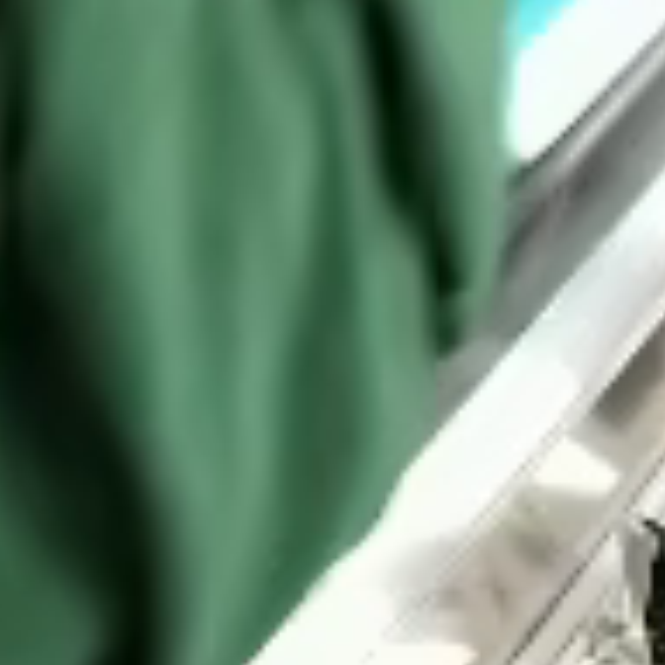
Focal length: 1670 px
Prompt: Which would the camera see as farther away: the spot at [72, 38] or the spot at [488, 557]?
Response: the spot at [488, 557]

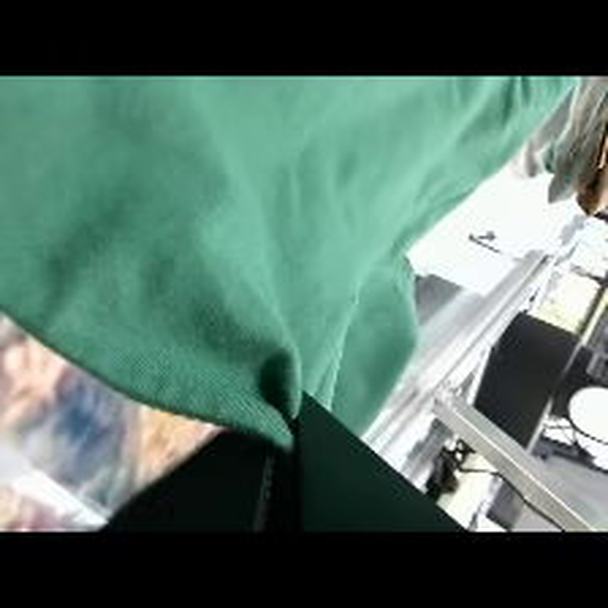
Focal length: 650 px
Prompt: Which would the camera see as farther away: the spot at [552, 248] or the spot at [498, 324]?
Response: the spot at [552, 248]

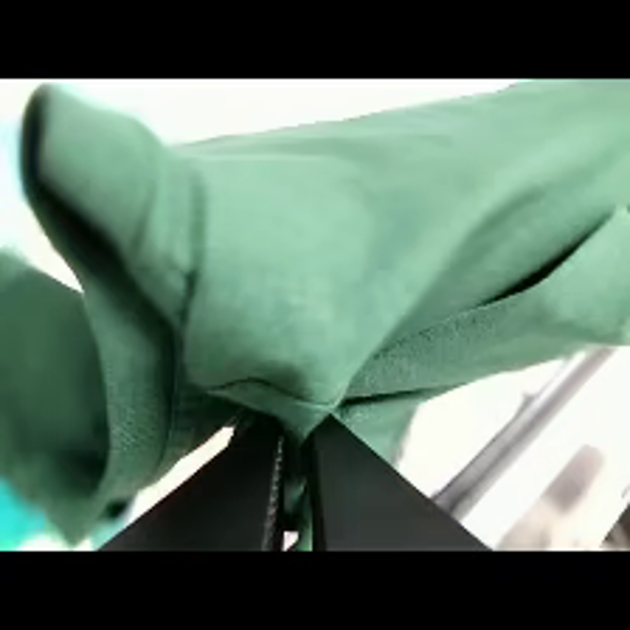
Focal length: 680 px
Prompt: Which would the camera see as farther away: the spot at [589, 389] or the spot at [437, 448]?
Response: the spot at [589, 389]

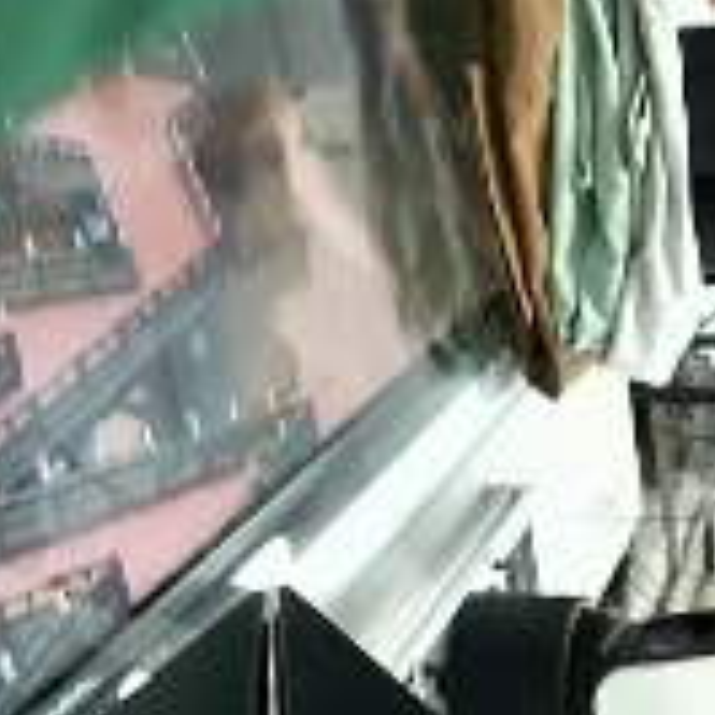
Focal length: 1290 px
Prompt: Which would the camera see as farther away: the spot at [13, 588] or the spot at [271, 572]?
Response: the spot at [271, 572]

